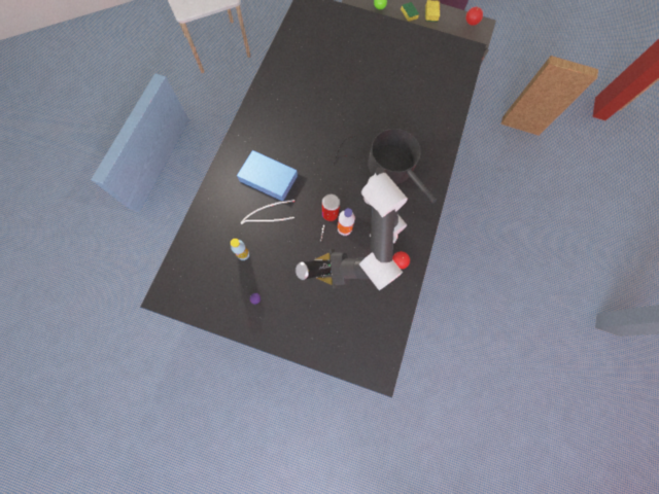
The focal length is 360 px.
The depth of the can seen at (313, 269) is 1.09 m.
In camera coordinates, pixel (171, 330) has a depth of 2.18 m.
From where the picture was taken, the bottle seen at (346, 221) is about 1.31 m away.
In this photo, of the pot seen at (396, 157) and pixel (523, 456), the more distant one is pixel (523, 456).
